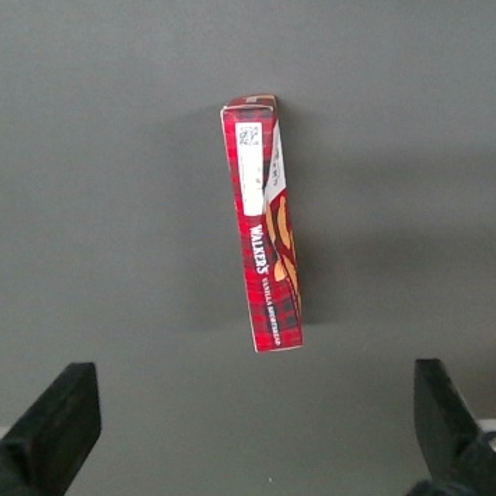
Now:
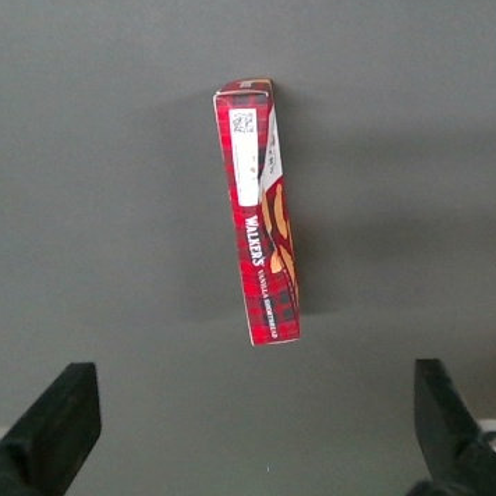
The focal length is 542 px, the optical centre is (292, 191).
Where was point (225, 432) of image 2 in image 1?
[228, 441]
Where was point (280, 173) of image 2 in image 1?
[284, 185]
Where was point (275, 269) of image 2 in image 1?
[278, 277]
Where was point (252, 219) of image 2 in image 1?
[257, 228]
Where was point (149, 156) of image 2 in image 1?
[158, 169]
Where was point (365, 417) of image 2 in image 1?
[367, 426]
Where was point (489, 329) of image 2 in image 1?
[488, 339]
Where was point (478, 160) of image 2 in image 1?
[475, 174]
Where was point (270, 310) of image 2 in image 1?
[274, 316]
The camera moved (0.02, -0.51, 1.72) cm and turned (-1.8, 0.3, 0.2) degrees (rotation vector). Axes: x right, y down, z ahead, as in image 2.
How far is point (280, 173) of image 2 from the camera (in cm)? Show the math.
Match in image 1: (284, 185)
Lens distortion: small
Corrected for the turn = (284, 185) rotated by (1.8, -0.3, -0.2) degrees = (281, 168)
Disparity in y = 168 − 173 = -5 px, too small to triangulate
Estimated depth ≈ 49.4 cm
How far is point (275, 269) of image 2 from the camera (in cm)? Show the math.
Match in image 1: (278, 277)
Lens distortion: small
Corrected for the turn = (278, 277) rotated by (1.8, -0.3, -0.2) degrees = (275, 260)
Disparity in y = 260 − 269 = -9 px, too small to triangulate
Estimated depth ≈ 42.8 cm
